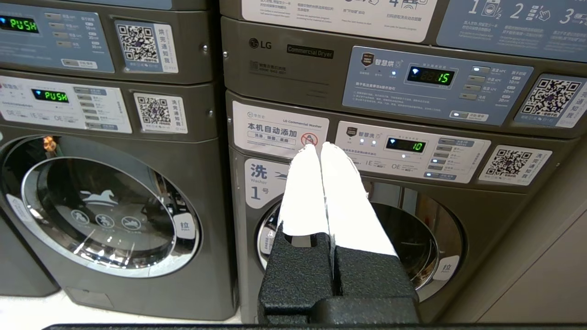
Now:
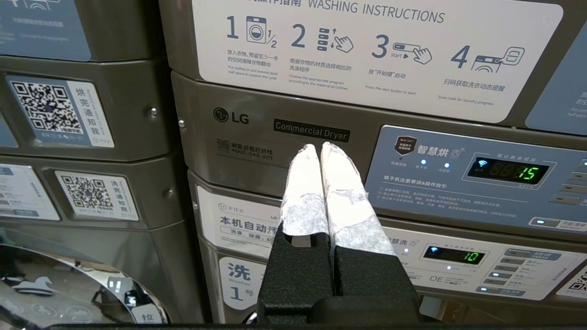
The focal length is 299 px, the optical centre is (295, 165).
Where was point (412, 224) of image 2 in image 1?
[376, 120]
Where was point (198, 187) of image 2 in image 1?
[233, 101]
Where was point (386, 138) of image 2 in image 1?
[356, 54]
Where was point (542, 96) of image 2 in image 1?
[442, 23]
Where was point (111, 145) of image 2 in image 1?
[176, 70]
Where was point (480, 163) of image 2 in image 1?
[414, 71]
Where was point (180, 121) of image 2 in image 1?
[224, 52]
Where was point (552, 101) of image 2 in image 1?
[449, 26]
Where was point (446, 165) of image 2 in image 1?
[393, 72]
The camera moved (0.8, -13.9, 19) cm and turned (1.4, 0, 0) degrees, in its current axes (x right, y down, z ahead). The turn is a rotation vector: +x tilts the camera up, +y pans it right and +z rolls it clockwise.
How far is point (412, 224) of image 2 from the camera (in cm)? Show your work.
Match in image 1: (376, 120)
Lens distortion: small
Corrected for the turn = (376, 120) rotated by (-1.4, 0, 0) degrees = (376, 127)
Disparity in y = 127 − 224 = -97 px
Pixels from centre = 127 − 165 = -38 px
Depth = (focal length × move down − pixels from centre × move ahead) / disparity = (299 × (-13.9) − (-38) × 19) / (-97) = (-4156.1 − (-722)) / (-97) = -3434.1 / (-97) = 35.4 cm
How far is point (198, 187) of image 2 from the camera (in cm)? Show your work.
Match in image 1: (233, 101)
Lens distortion: small
Corrected for the turn = (233, 101) rotated by (-1.4, 0, 0) degrees = (233, 109)
Disparity in y = 109 − 187 = -78 px
Pixels from centre = 109 − 165 = -56 px
Depth = (focal length × move down − pixels from centre × move ahead) / disparity = (299 × (-13.9) − (-56) × 19) / (-78) = (-4156.1 − (-1064)) / (-78) = -3092.1 / (-78) = 39.6 cm
